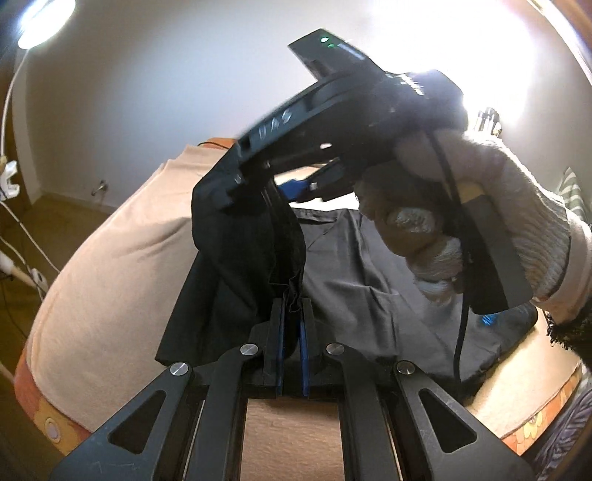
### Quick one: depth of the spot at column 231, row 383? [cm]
About 5.6 cm

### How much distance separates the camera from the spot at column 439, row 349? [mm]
About 161 mm

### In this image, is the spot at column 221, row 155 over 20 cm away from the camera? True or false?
True

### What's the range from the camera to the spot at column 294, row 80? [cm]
About 40.4 cm

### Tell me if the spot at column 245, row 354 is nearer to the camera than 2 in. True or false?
False

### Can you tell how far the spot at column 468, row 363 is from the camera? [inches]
About 5.8 in

